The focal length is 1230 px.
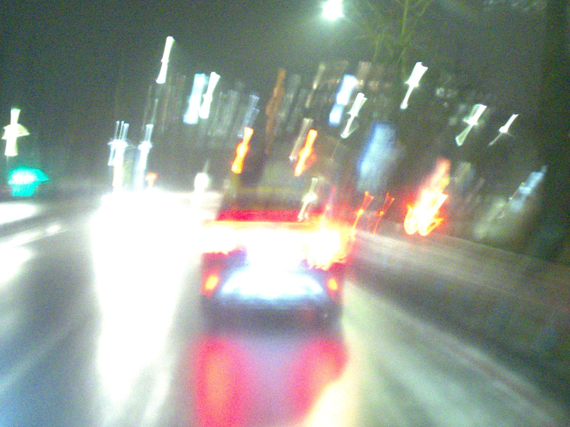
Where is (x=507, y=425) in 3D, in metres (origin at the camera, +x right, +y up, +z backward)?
(1.51, -1.43, -8.32)

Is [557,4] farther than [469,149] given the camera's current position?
No

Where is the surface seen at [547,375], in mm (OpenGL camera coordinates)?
(2241, -1369, -10440)

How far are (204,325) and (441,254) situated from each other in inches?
210

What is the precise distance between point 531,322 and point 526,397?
516 centimetres

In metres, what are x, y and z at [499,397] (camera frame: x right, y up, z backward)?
(1.67, -1.42, -9.55)

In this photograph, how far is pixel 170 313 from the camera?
13568mm

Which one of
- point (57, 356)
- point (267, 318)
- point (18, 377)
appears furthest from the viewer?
point (267, 318)

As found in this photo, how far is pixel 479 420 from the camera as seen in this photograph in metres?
8.52

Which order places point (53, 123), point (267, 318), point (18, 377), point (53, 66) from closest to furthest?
point (18, 377) < point (267, 318) < point (53, 66) < point (53, 123)

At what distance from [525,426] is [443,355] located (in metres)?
3.92

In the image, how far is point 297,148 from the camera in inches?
1398

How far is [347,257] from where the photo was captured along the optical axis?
538 inches

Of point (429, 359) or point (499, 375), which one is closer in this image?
point (499, 375)

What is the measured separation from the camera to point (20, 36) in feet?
126

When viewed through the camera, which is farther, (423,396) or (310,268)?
(310,268)

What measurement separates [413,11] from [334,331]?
46.6 feet

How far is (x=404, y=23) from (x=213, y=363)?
1422 cm

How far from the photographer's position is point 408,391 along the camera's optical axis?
32.3 feet

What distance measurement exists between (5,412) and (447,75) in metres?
20.2

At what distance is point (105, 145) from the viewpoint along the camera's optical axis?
62.8 meters

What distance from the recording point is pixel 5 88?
3786 centimetres

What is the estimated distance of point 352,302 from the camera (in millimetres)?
13631
